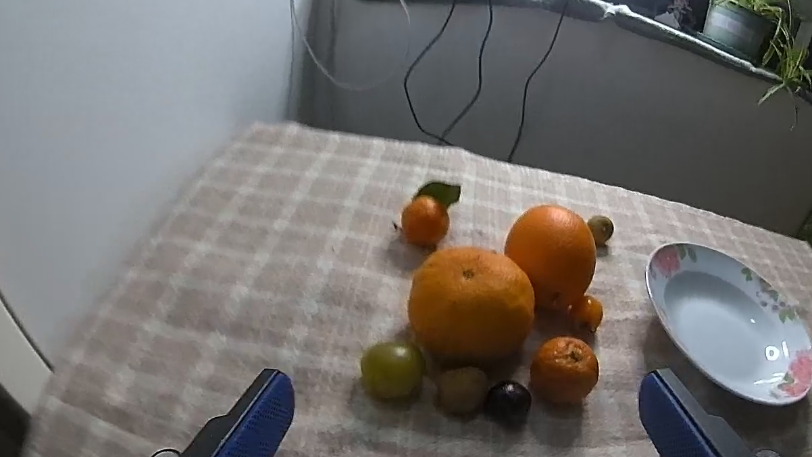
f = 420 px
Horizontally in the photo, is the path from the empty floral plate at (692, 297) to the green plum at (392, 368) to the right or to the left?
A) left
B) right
A) left
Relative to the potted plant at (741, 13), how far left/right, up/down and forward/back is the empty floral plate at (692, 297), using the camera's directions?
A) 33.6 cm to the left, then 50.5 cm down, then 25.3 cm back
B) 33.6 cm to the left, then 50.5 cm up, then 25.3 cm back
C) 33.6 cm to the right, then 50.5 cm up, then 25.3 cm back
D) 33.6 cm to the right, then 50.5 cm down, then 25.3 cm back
A) 33.6 cm to the left, then 50.5 cm down, then 25.3 cm back
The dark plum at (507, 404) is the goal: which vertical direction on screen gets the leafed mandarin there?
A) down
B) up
A) down
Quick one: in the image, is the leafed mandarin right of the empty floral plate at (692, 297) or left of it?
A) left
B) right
A) left
